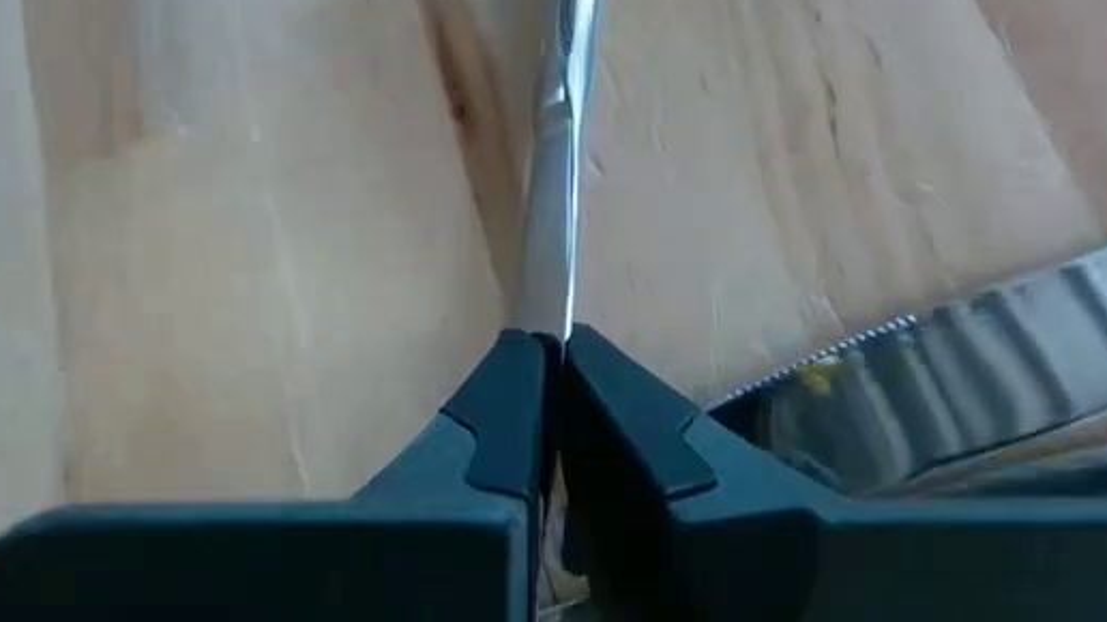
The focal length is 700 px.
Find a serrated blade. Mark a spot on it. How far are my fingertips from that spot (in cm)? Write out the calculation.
Where the fingertips would meet: pixel (554, 356), depth ≈ 10.9 cm
Serrated blade: pixel (1002, 354), depth ≈ 9.5 cm
Forward = object depth - fingertip depth = 9.5 - 10.9 = -1.4 cm
Right of the fingertips ≈ 6.1 cm
Down from the fingertips ≈ -0.2 cm
Distance = √(forward² + right² + down²) = √((-1.4)² + 6.1² + (-0.2)²) = 6.3 cm
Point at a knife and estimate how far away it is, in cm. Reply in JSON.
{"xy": [550, 279], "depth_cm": 11.2}
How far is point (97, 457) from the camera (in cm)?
12.4
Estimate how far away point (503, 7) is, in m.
0.121
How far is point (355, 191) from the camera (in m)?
0.122
